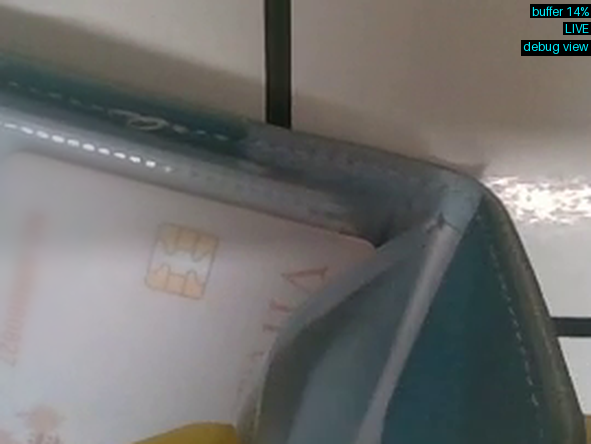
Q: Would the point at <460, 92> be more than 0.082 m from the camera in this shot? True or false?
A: True.
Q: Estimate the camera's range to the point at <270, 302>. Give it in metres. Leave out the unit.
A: 0.130
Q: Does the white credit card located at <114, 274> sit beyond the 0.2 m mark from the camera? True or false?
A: False.
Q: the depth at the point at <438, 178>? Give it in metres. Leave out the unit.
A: 0.131
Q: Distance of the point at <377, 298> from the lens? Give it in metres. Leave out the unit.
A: 0.129
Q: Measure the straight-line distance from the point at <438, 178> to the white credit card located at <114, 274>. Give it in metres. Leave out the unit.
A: 0.050
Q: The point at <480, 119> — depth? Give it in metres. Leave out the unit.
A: 0.131
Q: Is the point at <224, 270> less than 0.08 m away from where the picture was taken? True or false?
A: False.
